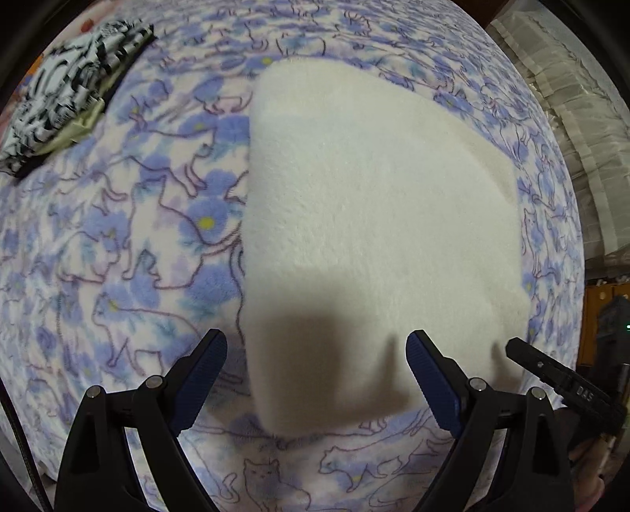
<question>Please tell me the depth of the point at (125, 164) as seen from the camera. Measure in cm. Digits only.</question>
<answer>19.0</answer>
<question>Compute the depth of the point at (293, 247) in camera coordinates. Measure in cm. Digits only.</question>
<answer>13.0</answer>
<question>What's the depth to the point at (238, 257) in cm? Digits only.</question>
<answer>20.0</answer>
<question>What distance separates the point at (166, 306) from the camera in cm? Digits only.</question>
<answer>18.4</answer>
<question>Give me the depth of the point at (514, 188). Measure in cm. Digits only.</question>
<answer>19.3</answer>
<question>Does the camera see the point at (187, 407) from a shorter distance than the point at (397, 433)?</question>
<answer>yep</answer>
<question>Estimate the true distance between the point at (397, 433) and the point at (238, 257). Measure in cm. Digits only.</question>
<answer>23.7</answer>
<question>Taking depth into account, what's the distance between the point at (293, 247) and the point at (187, 407) in cm? Digits only.</question>
<answer>9.4</answer>
